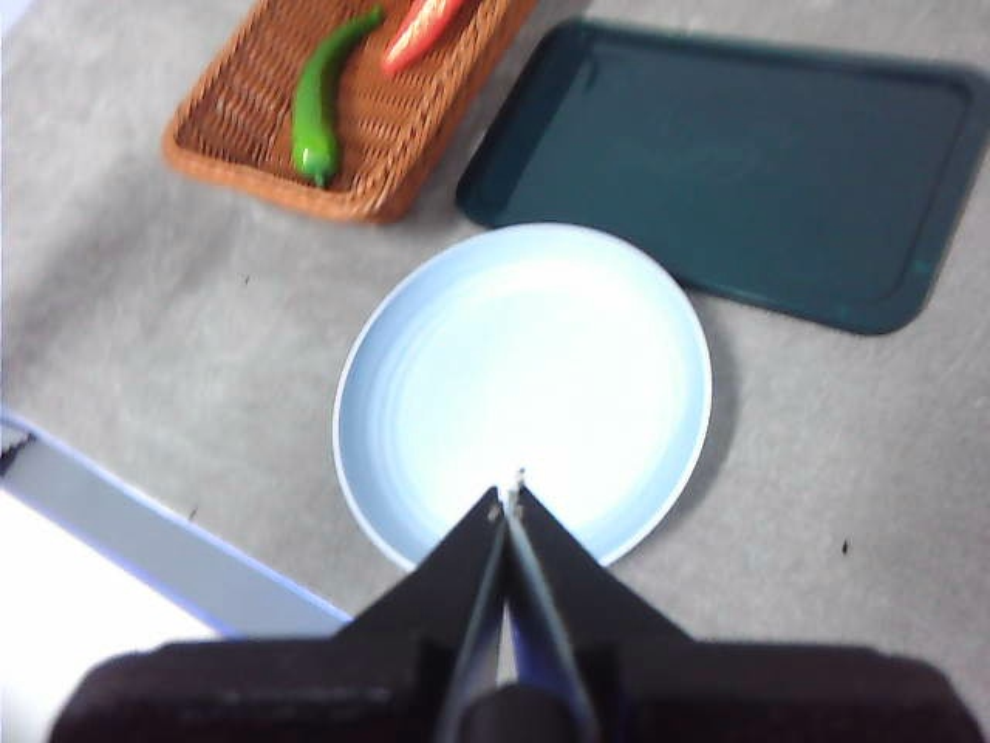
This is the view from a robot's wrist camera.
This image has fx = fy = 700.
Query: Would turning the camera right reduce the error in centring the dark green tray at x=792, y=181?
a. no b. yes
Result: b
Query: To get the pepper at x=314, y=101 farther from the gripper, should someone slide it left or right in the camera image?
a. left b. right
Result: a
